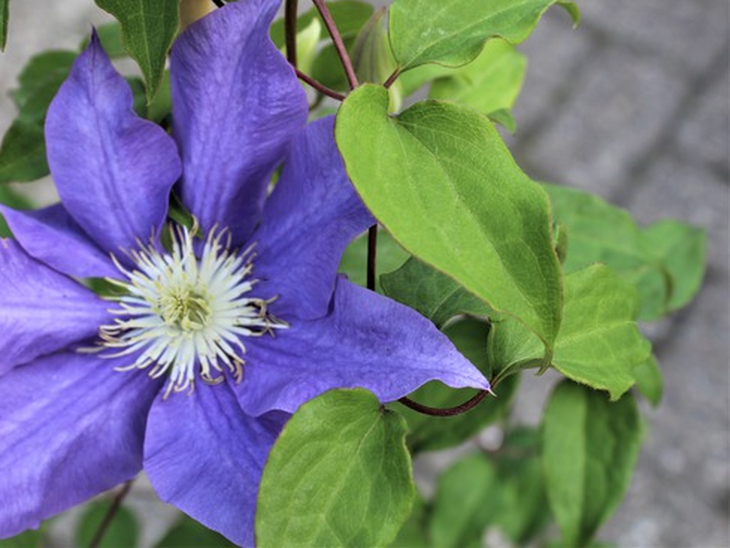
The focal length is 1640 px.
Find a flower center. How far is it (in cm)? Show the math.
Location: (185, 311)
Opposite edges: (85, 351), (256, 281)
Span in the image = sqrt((256 - 85)^2 + (351 - 281)^2) = 185 px
Real span: about 4.4 cm
Depth = focal length * real span / span in the image = 1640 * 4.4 / 185 = 39.0 cm
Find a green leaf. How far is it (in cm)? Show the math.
Location: (454, 202)
Opposite edges: (353, 94), (559, 324)
Span in the image = sqrt((559 - 353)^2 + (324 - 94)^2) = 309 px
Real span: about 5.9 cm
Depth = focal length * real span / span in the image = 1640 * 5.9 / 309 = 31.3 cm
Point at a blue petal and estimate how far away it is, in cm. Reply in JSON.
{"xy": [233, 112], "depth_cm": 36.4}
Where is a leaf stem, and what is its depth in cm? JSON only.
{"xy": [332, 30], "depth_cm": 35.5}
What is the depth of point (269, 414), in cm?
35.9
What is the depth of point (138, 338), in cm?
39.0
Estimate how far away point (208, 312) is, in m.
0.400
